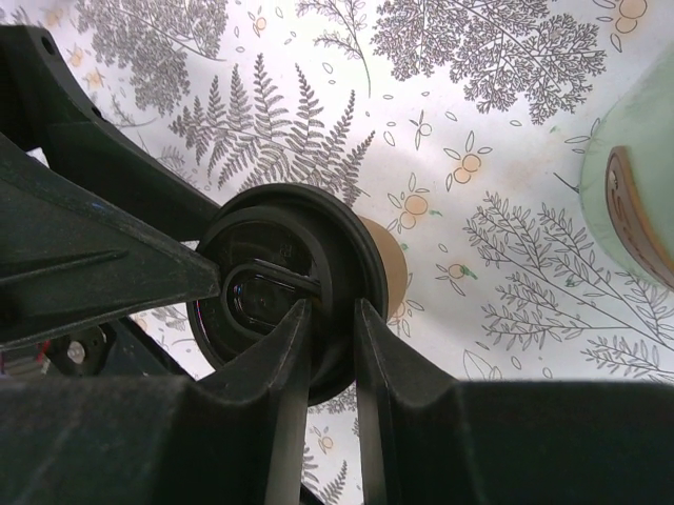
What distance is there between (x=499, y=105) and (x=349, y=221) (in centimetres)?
12.1

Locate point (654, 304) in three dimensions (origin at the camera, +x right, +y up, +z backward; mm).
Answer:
(148, -22, -191)

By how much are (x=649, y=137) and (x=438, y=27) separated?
0.510 ft

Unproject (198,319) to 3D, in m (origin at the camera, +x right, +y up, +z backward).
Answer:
(-0.059, -0.026, -0.175)

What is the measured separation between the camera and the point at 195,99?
0.290 metres

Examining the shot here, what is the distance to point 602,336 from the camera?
0.201 meters

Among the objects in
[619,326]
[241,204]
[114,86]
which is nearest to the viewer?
[241,204]

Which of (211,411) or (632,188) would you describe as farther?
(632,188)

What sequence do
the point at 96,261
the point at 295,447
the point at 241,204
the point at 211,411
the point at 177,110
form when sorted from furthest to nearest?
the point at 177,110 > the point at 241,204 > the point at 96,261 > the point at 295,447 > the point at 211,411

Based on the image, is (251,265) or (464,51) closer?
(251,265)

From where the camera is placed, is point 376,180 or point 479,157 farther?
point 376,180

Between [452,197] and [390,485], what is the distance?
0.593 feet

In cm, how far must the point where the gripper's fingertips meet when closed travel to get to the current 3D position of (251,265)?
3.6

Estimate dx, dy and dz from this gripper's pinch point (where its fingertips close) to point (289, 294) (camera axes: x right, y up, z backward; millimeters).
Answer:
(-16, 6, -1)

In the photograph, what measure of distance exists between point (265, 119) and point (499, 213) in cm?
15.6

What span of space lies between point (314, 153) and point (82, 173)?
0.126 m

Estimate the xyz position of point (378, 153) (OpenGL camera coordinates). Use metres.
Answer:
(0.024, 0.060, -0.240)

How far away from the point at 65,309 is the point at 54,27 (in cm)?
32.2

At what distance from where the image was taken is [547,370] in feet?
0.696

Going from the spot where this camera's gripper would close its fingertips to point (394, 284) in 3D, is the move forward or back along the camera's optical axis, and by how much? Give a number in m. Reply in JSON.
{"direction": "forward", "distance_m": 0.061}

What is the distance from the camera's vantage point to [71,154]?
0.186m

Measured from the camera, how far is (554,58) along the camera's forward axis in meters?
0.200

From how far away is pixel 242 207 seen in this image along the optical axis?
16.8cm

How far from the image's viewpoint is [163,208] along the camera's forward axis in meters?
0.203

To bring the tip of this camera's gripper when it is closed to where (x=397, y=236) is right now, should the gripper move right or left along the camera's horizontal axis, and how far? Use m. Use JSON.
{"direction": "right", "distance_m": 0.036}

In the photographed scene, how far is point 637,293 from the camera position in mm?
194

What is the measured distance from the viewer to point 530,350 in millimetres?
215
